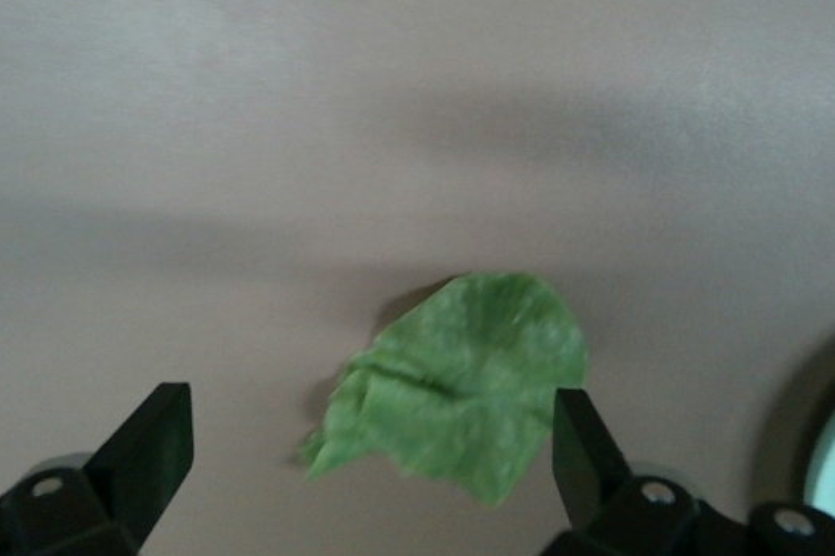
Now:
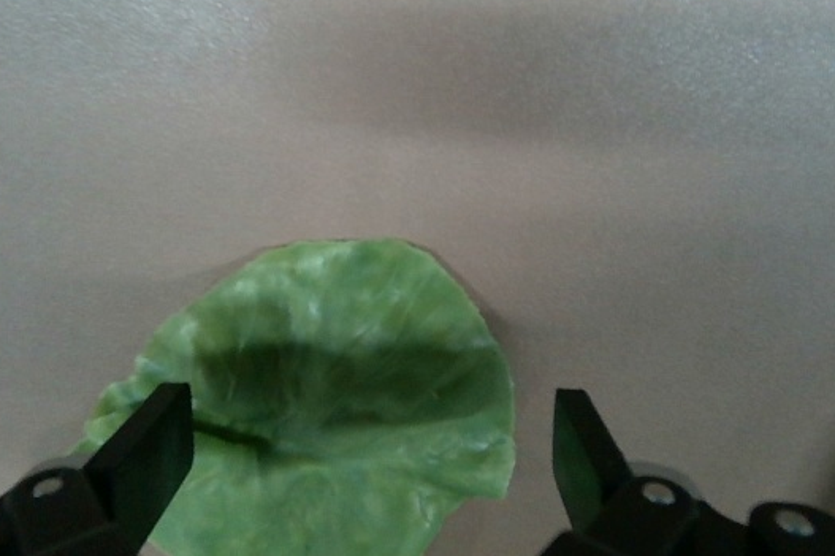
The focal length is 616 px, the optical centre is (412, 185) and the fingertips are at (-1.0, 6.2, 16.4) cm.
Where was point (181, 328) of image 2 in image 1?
[411, 317]
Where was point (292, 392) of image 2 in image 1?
[467, 357]
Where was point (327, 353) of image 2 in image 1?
[487, 335]
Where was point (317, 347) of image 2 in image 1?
[481, 332]
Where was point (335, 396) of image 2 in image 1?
[491, 357]
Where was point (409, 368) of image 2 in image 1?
[531, 344]
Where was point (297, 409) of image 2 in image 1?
[469, 367]
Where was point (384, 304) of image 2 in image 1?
[521, 308]
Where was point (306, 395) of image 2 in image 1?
[476, 356]
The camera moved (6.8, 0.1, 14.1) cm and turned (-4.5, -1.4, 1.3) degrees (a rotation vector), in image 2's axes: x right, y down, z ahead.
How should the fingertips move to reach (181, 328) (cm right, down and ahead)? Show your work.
Match in image 1: (411, 317)
Lens distortion: small
Corrected for the turn = (411, 317) rotated by (4.5, 1.4, -1.3) degrees = (428, 267)
Shift in x = 428 − 181 = 247 px
Pixels from centre = 428 − 412 = 16 px
Depth = (focal length × move right − pixels from centre × move ahead) ÷ shift = (616 × 6.8 − 16 × 14.1) ÷ 247 = (4188.8 − 225.6) ÷ 247 = 3963.2 ÷ 247 = 16.0 cm
Right of the camera = (x − centre x) × depth ÷ focal length = (181 − 412) × 16.0 ÷ 616 = -6.0 cm
Down from the camera = (y − centre y) × depth ÷ focal length = (328 − 185) × 16.0 ÷ 616 = 3.7 cm
From the fingertips = (right, down, depth) − fingertips = (-6.0, 3.7, 16.0) − (-1.0, 6.2, 16.4) = (-5.0, -2.5, -0.4) cm
If I closed now, would that point be between the fingertips? no
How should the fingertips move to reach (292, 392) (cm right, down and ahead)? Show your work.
Match in image 1: (467, 357)
Lens distortion: small
Corrected for the turn = (467, 357) rotated by (4.5, 1.4, -1.3) degrees = (484, 305)
Shift in x = 484 − 292 = 192 px
Pixels from centre = 484 − 412 = 72 px
Depth = (focal length × move right − pixels from centre × move ahead) ÷ shift = (616 × 6.8 − 72 × 14.1) ÷ 192 = (4188.8 − 1015.2) ÷ 192 = 3173.6 ÷ 192 = 16.5 cm
Right of the camera = (x − centre x) × depth ÷ focal length = (292 − 412) × 16.5 ÷ 616 = -3.2 cm
Down from the camera = (y − centre y) × depth ÷ focal length = (392 − 185) × 16.5 ÷ 616 = 5.5 cm
From the fingertips = (right, down, depth) − fingertips = (-3.2, 5.5, 16.5) − (-1.0, 6.2, 16.4) = (-2.2, -0.7, 0.1) cm
If I closed now, would that point be between the fingertips? maybe
